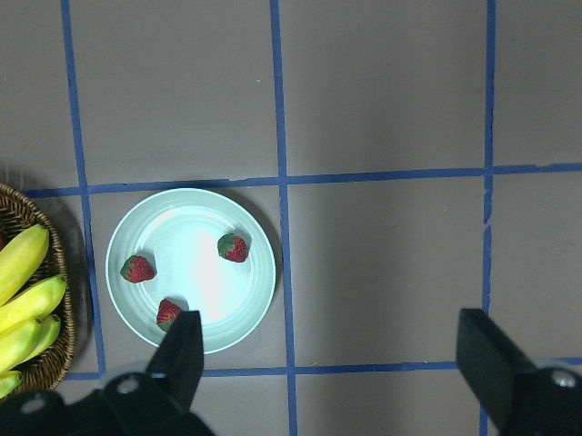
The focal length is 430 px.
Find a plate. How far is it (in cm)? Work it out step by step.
Pixel: (196, 272)
Edges: (106, 256), (275, 283)
Span in pixels = √((275 - 106)² + (283 - 256)²) = 171 px
Real span ≈ 19.9 cm
Depth = focal length · real span / span in pixels = 430 · 19.9 / 171 = 50.0 cm
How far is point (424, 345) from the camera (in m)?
0.524
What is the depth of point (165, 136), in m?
0.499
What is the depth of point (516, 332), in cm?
51.9
